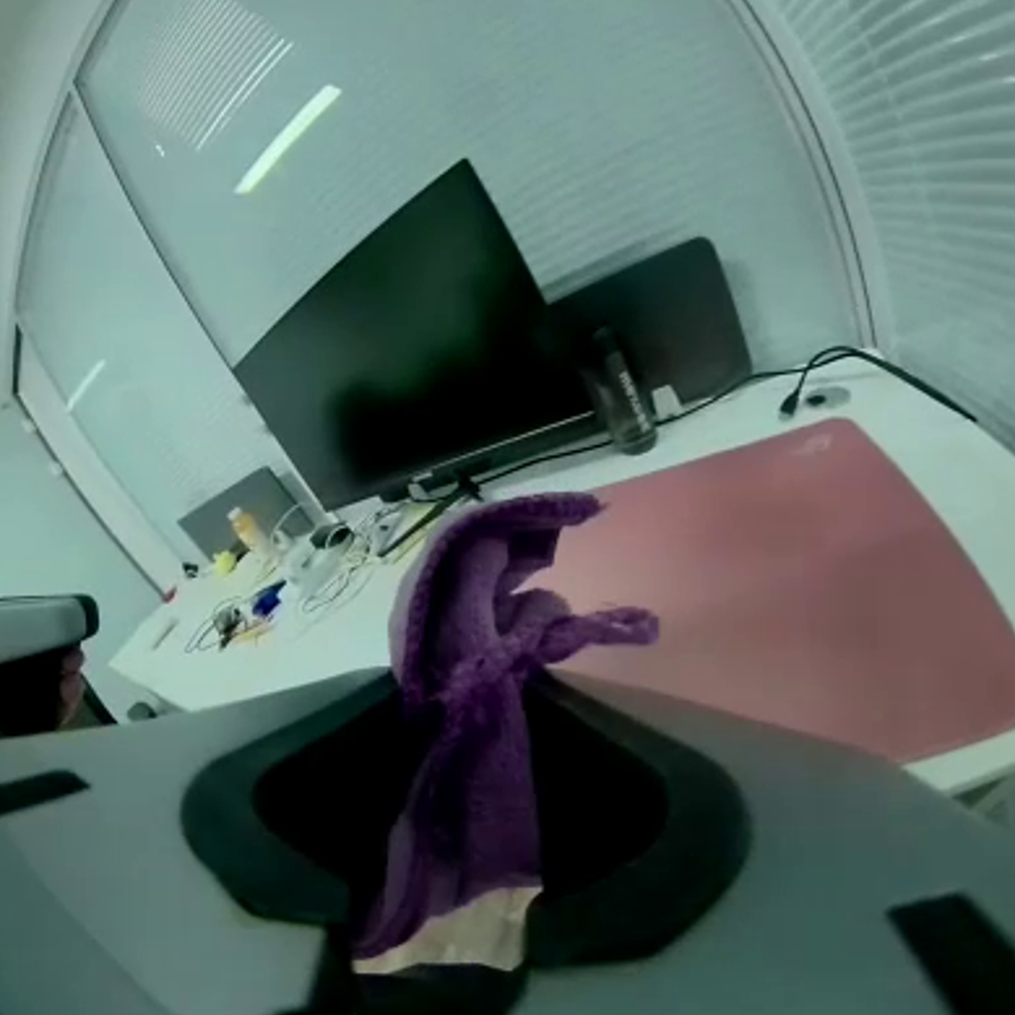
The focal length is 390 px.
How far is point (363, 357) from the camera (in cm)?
57.9
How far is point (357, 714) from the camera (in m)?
0.072
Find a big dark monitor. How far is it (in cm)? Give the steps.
Location: (409, 360)
Edges: (346, 256), (457, 456)
Apparent size = √((457 - 346)² + (456 - 256)²) = 229 px
True size ≈ 33.8 cm
Distance = focal length × true size / apparent size = 390 × 33.8 / 229 = 57.6 cm
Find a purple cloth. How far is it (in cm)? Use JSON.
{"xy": [467, 638], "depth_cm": 8.1}
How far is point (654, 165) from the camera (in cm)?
46.4
